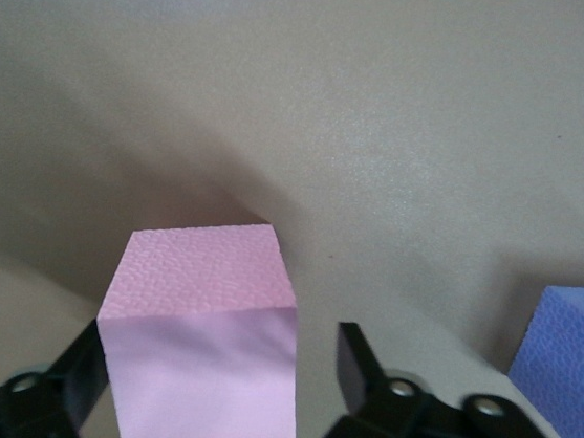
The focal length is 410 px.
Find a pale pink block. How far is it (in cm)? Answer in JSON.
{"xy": [198, 316], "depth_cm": 11.1}
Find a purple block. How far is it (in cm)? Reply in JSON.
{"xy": [547, 367], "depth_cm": 19.2}
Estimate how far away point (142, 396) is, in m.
0.117
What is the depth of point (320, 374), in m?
0.204
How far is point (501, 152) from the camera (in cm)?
17.4
